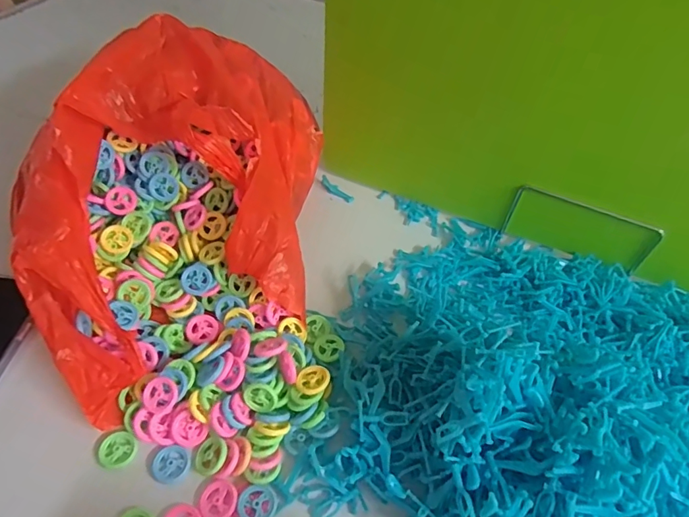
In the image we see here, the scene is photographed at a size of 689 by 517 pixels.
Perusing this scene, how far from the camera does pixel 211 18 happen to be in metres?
1.068

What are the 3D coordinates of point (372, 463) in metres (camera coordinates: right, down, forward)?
(0.022, 0.161, 0.377)

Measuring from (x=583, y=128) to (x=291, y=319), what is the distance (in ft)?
1.406

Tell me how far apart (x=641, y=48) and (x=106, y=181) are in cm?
60.2

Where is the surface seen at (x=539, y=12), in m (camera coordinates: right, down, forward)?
(0.226, -0.284, 0.552)

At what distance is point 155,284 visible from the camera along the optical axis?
0.473 metres

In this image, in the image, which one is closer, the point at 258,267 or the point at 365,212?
the point at 258,267

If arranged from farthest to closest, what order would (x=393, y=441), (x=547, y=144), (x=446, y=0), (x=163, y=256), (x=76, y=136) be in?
(x=547, y=144) → (x=446, y=0) → (x=163, y=256) → (x=76, y=136) → (x=393, y=441)

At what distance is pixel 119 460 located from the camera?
38.8 cm

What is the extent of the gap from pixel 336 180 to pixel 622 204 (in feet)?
1.153

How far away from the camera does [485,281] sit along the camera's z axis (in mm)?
523

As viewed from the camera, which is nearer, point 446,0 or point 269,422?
point 269,422

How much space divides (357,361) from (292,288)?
9.2 cm

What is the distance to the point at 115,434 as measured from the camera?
396 millimetres

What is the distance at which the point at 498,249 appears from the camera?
559mm

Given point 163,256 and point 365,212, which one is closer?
point 163,256

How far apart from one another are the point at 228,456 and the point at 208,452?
0.064 feet

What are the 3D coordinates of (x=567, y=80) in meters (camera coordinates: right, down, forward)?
(0.270, -0.215, 0.579)

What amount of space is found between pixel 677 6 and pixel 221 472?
646mm

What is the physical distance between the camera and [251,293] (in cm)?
47.1

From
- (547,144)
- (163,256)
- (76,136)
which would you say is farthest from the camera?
(547,144)

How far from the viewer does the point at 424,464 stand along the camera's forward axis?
366 mm

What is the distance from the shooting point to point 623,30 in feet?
1.764
